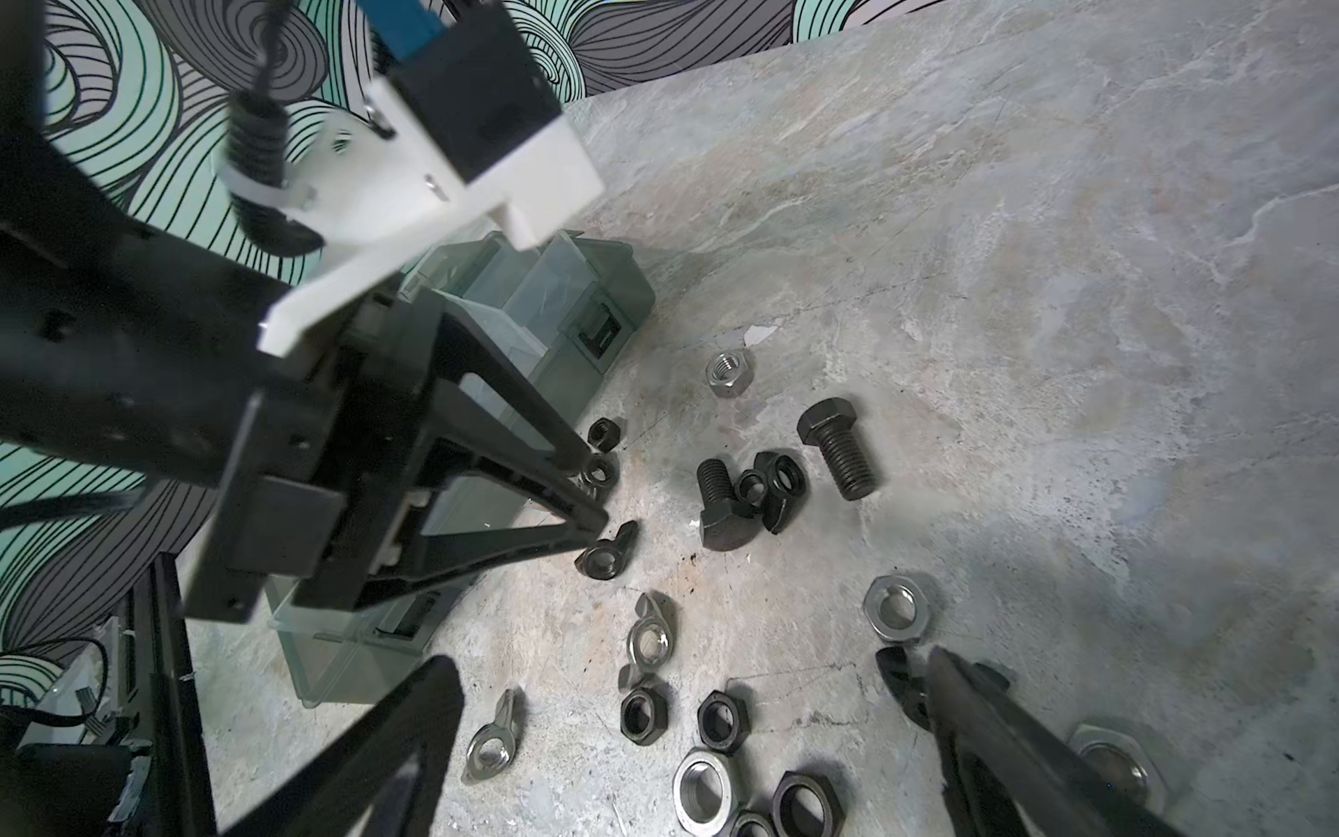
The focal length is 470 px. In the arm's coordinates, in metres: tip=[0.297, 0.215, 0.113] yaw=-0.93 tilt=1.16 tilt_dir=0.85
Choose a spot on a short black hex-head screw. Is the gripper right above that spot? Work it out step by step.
Short black hex-head screw: pixel (825, 423)
Where the gripper would land: (812, 729)
Error right in the image ≈ 0.029 m
Error up in the image ≈ 0.106 m
Image right, in the arm's axes = (cos(yaw), sin(yaw)) = (cos(-0.93), sin(-0.93)) = (0.598, -0.802)
Image up, in the arm's axes = (-sin(yaw), cos(yaw)) = (0.802, 0.598)
Move = error right × image right + error up × image up = 0.029 × (0.598, -0.802) + 0.106 × (0.802, 0.598) = (0.102, 0.040) m
Goal = tip + move = (0.297, 0.215) + (0.102, 0.040) = (0.399, 0.255) m
Length of the move = √(0.102² + 0.040²) = 0.110 m
Lined up (within 0.02 m)? 0.110 ≥ 0.02, so no
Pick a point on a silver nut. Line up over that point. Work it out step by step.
Silver nut: pixel (895, 600)
Where the gripper would land: (812, 729)
Error right in the image ≈ 0.039 m
Error up in the image ≈ 0.037 m
Image right, in the arm's axes = (cos(yaw), sin(yaw)) = (cos(-0.93), sin(-0.93)) = (0.598, -0.802)
Image up, in the arm's axes = (-sin(yaw), cos(yaw)) = (0.802, 0.598)
Move = error right × image right + error up × image up = 0.039 × (0.598, -0.802) + 0.037 × (0.802, 0.598) = (0.053, -0.009) m
Goal = tip + move = (0.297, 0.215) + (0.053, -0.009) = (0.350, 0.206) m
Length of the move = √(0.053² + (-0.009)²) = 0.054 m
Lined up before the move (within 0.02 m)? 0.054 ≥ 0.02, so no
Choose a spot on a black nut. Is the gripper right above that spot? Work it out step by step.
Black nut: pixel (722, 713)
Where the gripper would land: (812, 729)
Error right in the image ≈ -0.035 m
Error up in the image ≈ 0.007 m
Image right, in the arm's axes = (cos(yaw), sin(yaw)) = (cos(-0.93), sin(-0.93)) = (0.598, -0.802)
Image up, in the arm's axes = (-sin(yaw), cos(yaw)) = (0.802, 0.598)
Move = error right × image right + error up × image up = -0.035 × (0.598, -0.802) + 0.007 × (0.802, 0.598) = (-0.015, 0.032) m
Goal = tip + move = (0.297, 0.215) + (-0.015, 0.032) = (0.282, 0.247) m
Length of the move = √((-0.015)² + 0.032²) = 0.035 m
Lined up (within 0.02 m)? 0.035 ≥ 0.02, so no
